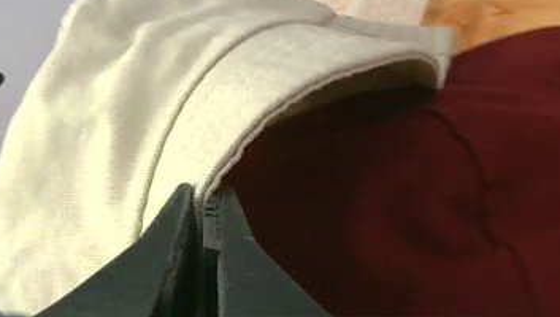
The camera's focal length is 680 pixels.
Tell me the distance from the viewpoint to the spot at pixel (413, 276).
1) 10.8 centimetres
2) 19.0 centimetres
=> 2) 19.0 centimetres
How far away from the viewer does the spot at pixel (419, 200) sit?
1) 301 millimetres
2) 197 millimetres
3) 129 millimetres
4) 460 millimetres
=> 2) 197 millimetres
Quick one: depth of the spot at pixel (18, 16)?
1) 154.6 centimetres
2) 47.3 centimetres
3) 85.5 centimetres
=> 3) 85.5 centimetres
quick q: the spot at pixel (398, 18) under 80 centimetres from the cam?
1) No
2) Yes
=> 2) Yes
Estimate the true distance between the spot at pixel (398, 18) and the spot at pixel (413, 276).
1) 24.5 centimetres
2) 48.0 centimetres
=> 2) 48.0 centimetres
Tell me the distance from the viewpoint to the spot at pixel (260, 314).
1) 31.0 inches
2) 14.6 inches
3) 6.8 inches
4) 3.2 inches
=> 4) 3.2 inches
